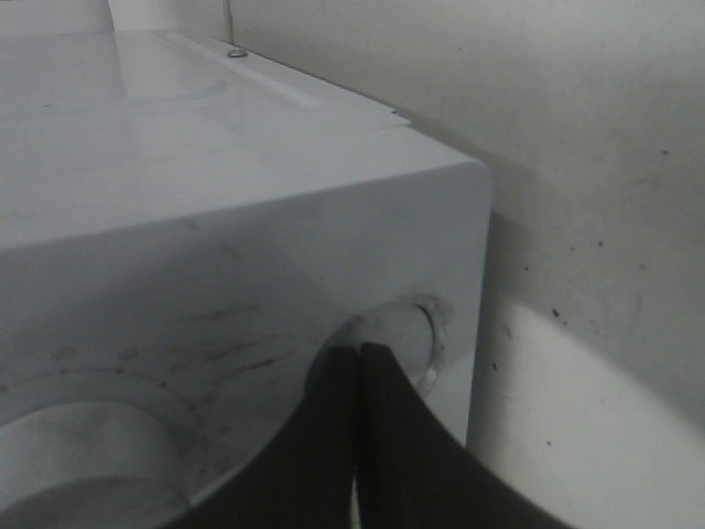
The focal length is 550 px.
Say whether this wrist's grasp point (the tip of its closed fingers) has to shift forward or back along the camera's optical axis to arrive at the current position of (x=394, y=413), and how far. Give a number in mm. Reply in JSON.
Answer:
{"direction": "back", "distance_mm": 33}

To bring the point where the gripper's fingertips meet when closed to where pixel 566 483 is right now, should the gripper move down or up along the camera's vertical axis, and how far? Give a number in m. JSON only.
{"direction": "down", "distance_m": 0.032}

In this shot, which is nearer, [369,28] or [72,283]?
[72,283]

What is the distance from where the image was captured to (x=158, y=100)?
0.157 meters

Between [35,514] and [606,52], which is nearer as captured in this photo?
[35,514]

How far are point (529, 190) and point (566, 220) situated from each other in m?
0.013

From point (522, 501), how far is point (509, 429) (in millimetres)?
104

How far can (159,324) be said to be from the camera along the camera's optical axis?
0.094m

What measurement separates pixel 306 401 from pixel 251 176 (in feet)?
0.140

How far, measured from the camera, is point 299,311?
10.7cm

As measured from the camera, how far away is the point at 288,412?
11.6 centimetres

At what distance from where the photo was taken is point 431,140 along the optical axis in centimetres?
12.9

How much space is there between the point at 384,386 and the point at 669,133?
69mm

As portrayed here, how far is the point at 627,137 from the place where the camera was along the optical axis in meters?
0.108

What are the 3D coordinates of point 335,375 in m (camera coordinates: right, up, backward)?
(-0.003, -0.024, -0.100)

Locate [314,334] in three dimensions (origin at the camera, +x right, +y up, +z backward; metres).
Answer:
(-0.008, -0.018, -0.111)

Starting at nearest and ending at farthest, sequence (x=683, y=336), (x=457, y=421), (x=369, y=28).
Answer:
(x=683, y=336), (x=457, y=421), (x=369, y=28)

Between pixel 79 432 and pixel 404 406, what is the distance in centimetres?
5.1

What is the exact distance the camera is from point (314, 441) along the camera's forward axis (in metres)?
0.079

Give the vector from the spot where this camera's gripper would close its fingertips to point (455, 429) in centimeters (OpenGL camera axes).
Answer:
(2.7, -1.8, -2.7)

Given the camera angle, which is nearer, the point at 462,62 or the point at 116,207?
the point at 116,207

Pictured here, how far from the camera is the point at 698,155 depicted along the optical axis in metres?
0.097

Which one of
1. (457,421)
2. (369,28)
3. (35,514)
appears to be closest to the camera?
(35,514)

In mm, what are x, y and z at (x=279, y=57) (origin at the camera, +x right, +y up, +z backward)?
(-35, 89, -266)

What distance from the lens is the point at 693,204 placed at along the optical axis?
0.099 m

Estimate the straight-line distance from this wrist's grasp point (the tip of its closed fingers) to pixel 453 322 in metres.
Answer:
0.028

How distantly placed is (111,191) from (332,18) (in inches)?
5.51
